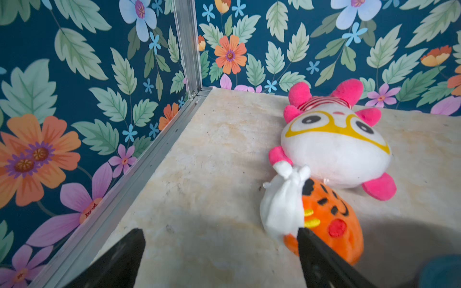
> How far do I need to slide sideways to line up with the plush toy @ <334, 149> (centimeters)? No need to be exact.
12 centimeters right
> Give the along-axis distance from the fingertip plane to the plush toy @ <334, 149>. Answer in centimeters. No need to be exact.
9 centimeters
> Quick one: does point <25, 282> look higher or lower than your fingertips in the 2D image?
lower
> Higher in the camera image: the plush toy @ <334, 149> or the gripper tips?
the plush toy @ <334, 149>
